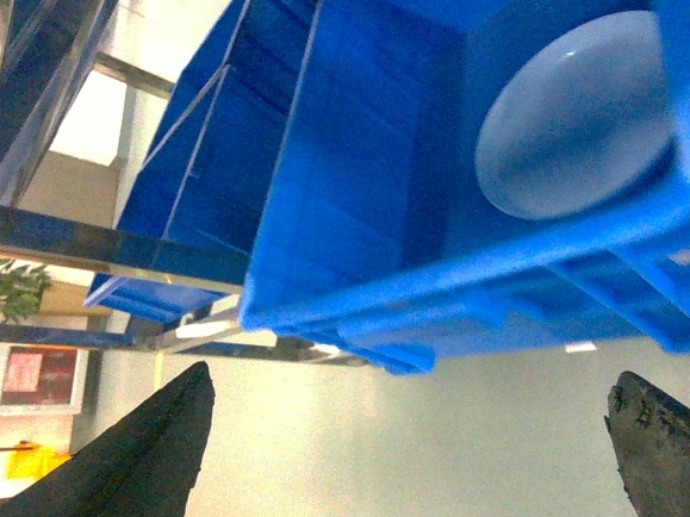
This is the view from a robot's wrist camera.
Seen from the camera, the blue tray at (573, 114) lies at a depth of 16.0 in.
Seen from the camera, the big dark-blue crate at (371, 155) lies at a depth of 19.9 in.
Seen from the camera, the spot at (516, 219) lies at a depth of 16.7 in.
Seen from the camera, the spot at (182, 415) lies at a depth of 3.3 in.
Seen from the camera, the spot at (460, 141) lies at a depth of 20.4 in.
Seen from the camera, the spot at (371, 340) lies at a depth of 13.5 in.
